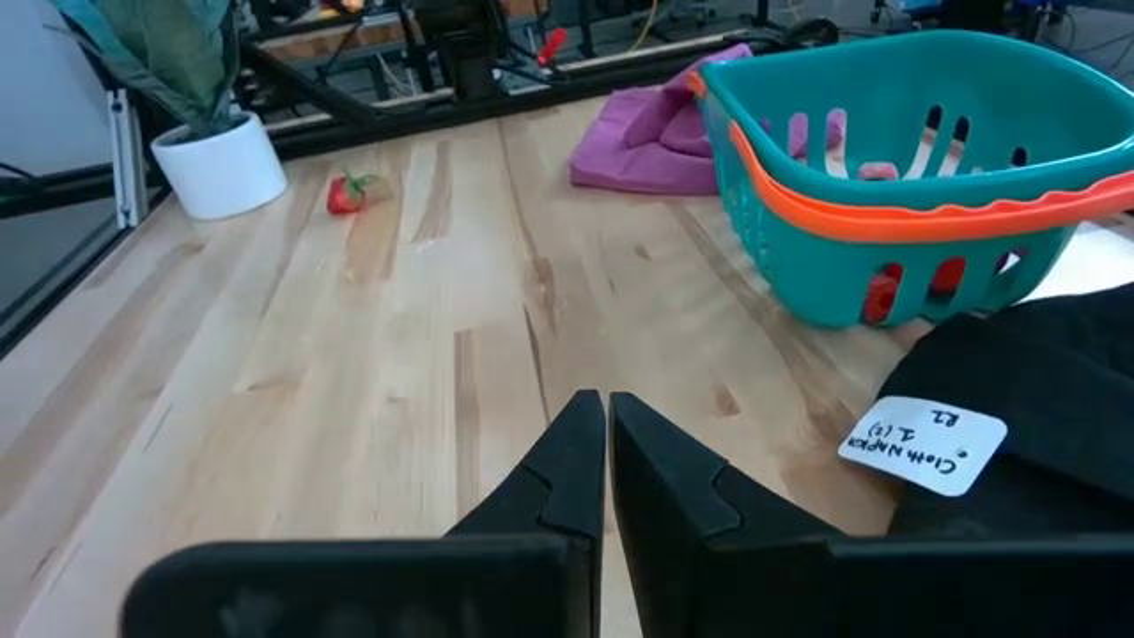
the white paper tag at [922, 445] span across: 46 millimeters
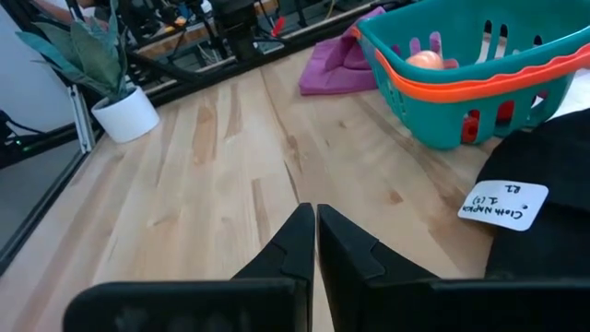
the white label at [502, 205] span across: 47 millimeters
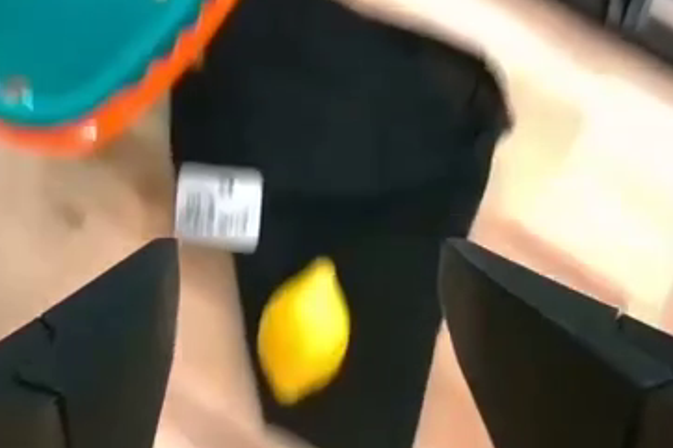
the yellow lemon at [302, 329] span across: 46 millimeters
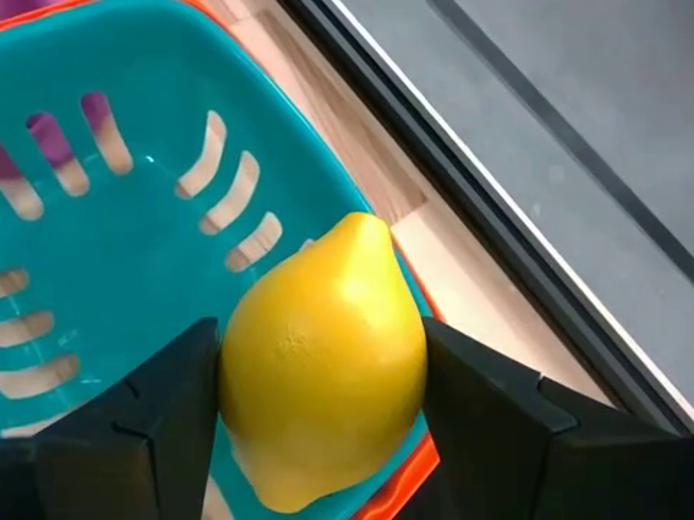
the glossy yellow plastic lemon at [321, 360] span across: 43 millimeters
